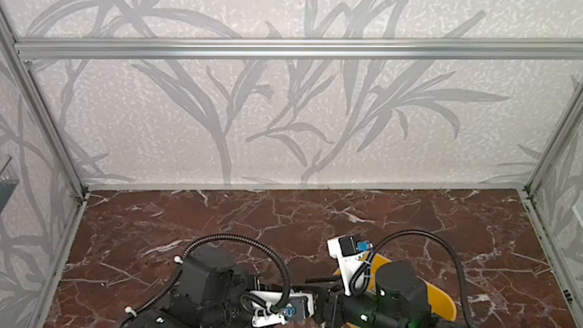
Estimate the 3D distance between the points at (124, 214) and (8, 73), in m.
0.388
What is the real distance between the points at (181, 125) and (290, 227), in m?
0.356
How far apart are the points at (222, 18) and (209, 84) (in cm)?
15.4
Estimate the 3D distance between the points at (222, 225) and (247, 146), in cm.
20.7
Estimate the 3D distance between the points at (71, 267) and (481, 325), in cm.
90.6
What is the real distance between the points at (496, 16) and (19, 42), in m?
0.947
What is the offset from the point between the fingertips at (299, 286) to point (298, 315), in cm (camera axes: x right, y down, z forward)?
-0.7, 2.1, -16.9
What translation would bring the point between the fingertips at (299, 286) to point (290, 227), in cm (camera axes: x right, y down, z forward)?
-1.2, -10.4, 33.7
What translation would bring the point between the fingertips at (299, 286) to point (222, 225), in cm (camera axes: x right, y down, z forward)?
-17.8, -10.7, 34.1
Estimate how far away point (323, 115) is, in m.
1.122
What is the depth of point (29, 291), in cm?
106.1
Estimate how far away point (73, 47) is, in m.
0.958
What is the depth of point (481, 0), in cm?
91.8
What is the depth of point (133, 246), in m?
1.122
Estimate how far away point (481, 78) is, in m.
1.052
